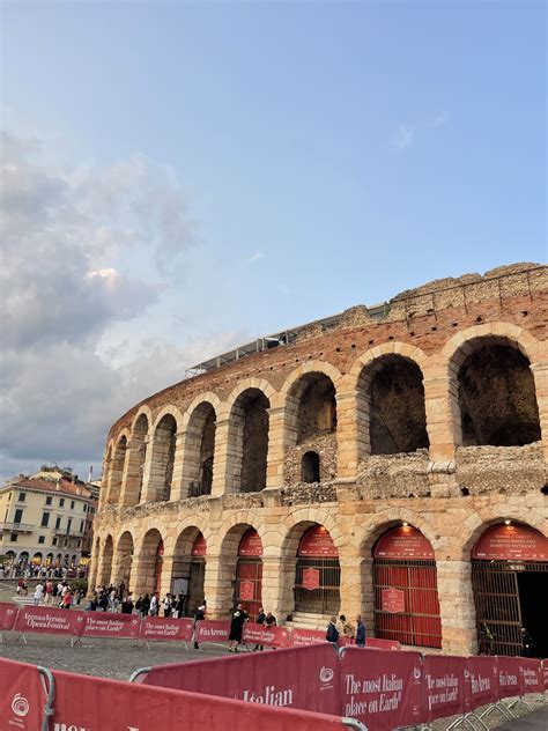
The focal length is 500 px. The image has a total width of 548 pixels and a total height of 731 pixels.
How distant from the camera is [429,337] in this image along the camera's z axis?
1584 centimetres

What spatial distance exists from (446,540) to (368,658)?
8.39 m

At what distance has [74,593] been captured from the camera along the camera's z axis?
91.9 ft

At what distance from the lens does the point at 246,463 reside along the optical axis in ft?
69.7

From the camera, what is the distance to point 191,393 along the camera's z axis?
76.2ft

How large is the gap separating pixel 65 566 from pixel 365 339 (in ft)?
175

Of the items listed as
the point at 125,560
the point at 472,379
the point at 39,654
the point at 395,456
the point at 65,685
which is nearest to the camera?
the point at 65,685

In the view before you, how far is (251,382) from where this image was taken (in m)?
20.4

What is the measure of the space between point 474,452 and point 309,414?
24.6 ft

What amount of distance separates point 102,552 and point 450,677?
81.2 feet

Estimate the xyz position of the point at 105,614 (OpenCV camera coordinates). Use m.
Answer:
(-4.67, 6.91, 14.00)

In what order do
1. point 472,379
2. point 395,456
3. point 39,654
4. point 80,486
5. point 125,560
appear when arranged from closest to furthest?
1. point 39,654
2. point 395,456
3. point 472,379
4. point 125,560
5. point 80,486

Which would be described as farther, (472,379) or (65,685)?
(472,379)

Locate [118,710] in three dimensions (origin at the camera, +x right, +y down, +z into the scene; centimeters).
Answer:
(-110, 245, 358)

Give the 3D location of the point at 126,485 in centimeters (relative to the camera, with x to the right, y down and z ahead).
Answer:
(-779, 632, 2667)

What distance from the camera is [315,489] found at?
1666cm

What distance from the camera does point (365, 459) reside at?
15.9 meters

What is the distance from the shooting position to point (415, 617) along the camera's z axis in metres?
14.0

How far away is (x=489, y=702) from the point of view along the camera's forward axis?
812 cm

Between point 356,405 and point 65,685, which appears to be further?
point 356,405

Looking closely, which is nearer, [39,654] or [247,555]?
[39,654]

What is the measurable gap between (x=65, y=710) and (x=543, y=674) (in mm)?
9806

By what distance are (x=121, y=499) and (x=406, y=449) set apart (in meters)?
15.3
